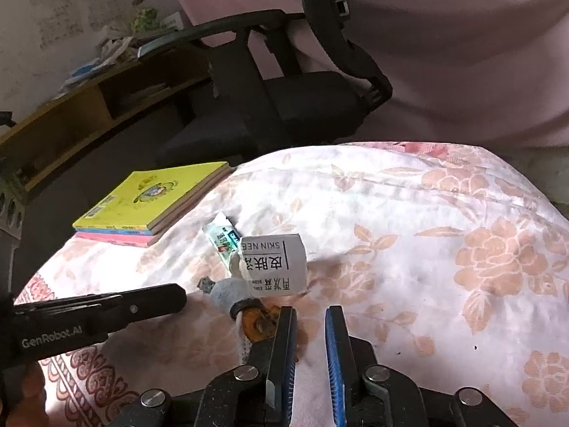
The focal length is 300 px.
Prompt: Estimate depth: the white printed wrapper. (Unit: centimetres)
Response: 15.8

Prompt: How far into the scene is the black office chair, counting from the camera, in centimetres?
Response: 55.6

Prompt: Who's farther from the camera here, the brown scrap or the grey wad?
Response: grey wad

